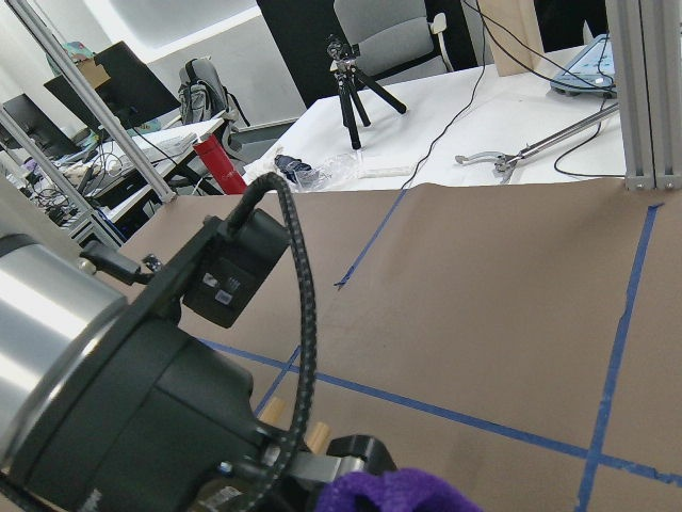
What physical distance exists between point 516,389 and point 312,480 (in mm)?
411

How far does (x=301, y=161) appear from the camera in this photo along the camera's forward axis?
146.8cm

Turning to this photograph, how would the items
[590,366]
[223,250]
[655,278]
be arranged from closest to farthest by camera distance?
1. [223,250]
2. [590,366]
3. [655,278]

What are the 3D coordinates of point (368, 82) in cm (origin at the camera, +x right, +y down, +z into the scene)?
(7.6, -50.4, 144.7)

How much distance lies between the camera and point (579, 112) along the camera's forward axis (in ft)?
3.379

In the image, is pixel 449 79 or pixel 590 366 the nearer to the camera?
pixel 590 366

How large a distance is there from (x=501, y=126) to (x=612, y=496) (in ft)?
2.888

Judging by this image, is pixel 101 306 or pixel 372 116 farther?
pixel 372 116

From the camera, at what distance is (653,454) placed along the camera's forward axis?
0.424m

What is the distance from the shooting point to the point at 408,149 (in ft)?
4.069

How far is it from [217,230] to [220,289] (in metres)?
0.035

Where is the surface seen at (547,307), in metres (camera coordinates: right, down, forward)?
(0.243, 0.063, 0.585)

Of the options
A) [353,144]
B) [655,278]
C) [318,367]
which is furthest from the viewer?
[353,144]

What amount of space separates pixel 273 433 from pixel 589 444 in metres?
0.381

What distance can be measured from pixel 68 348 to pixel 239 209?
0.294 ft

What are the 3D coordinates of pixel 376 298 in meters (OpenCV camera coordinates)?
(0.051, 0.065, 0.733)

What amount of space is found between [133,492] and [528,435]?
413mm

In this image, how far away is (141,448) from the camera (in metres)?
0.177

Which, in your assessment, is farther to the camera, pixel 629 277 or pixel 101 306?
pixel 629 277

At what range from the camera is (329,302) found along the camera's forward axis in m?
0.775

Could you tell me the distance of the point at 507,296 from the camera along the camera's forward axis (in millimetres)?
625

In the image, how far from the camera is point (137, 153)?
1317mm

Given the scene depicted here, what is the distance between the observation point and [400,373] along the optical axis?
611 millimetres
